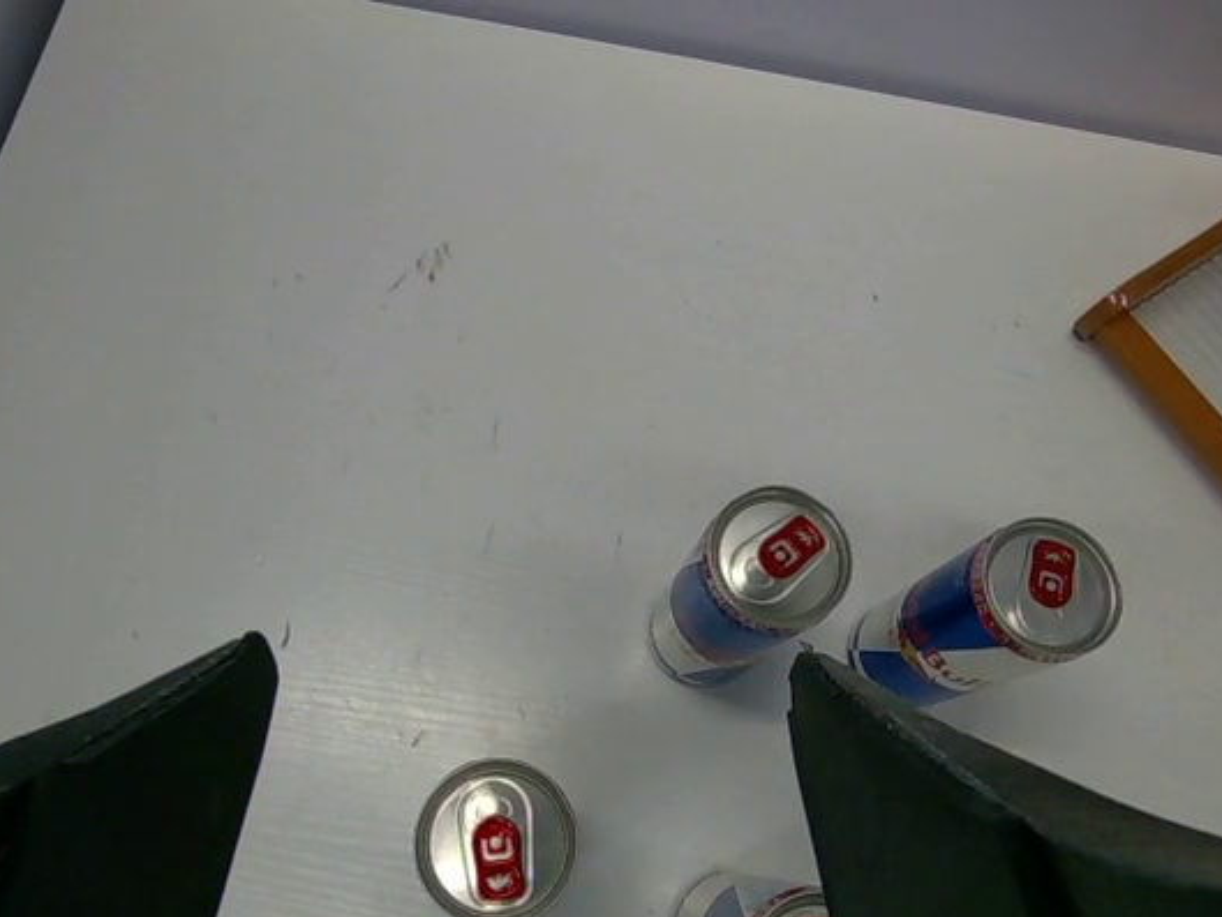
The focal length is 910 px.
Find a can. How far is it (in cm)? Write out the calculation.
Pixel: (1026, 599)
Edges: (954, 560), (1013, 677)
Apparent size = √((1013 − 954)² + (677 − 560)²) = 131 px
Physical size ≈ 4.8 cm
Distance = focal length × physical size / apparent size = 910 × 4.8 / 131 = 33.3 cm
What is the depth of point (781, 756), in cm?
42.4
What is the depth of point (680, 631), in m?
0.37
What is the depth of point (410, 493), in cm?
45.1
